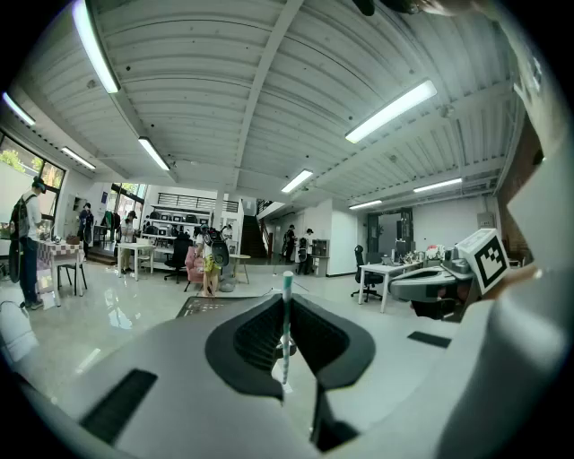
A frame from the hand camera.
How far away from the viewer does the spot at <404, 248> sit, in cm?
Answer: 293.4 cm
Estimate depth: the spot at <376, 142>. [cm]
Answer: 176.7 cm
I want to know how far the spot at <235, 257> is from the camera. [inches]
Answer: 119.5 in
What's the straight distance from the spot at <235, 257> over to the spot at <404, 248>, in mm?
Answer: 4382 mm
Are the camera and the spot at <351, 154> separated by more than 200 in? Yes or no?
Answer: no
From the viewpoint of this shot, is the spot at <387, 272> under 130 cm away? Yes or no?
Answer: no
